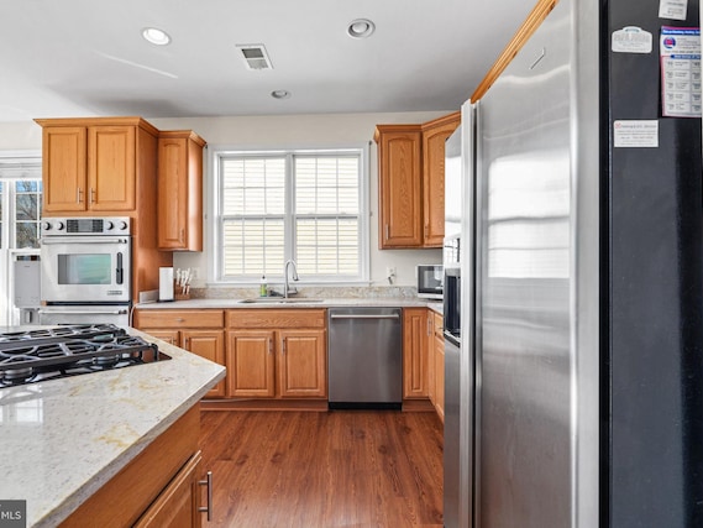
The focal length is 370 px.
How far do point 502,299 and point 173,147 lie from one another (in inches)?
127

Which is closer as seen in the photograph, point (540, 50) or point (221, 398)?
point (540, 50)

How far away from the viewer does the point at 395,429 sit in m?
2.69

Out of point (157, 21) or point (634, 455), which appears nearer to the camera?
point (634, 455)

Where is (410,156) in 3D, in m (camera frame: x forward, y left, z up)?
(3.30, -0.52, 0.94)

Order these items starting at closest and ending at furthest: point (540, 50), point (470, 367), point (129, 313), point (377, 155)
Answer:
point (540, 50) < point (470, 367) < point (129, 313) < point (377, 155)

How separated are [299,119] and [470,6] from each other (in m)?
1.92

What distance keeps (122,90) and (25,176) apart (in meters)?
1.56

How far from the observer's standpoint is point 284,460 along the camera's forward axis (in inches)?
88.4

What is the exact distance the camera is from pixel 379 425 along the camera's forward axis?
2.75 m

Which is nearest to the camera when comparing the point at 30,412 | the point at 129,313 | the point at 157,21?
the point at 30,412

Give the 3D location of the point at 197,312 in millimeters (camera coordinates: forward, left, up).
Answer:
(2991, 1266, -395)

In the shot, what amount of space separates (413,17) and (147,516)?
8.75 ft

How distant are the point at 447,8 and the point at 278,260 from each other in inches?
97.5

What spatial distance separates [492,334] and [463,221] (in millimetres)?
394

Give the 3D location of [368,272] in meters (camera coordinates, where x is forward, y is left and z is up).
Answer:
(3.70, -0.16, -0.09)

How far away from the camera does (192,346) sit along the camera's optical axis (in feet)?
9.73

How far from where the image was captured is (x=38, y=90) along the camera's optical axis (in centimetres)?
304

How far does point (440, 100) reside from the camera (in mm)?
3467

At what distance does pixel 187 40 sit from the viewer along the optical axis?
7.97 feet

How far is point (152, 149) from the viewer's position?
3.24m

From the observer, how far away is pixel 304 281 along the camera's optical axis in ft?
12.1

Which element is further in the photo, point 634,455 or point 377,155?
point 377,155
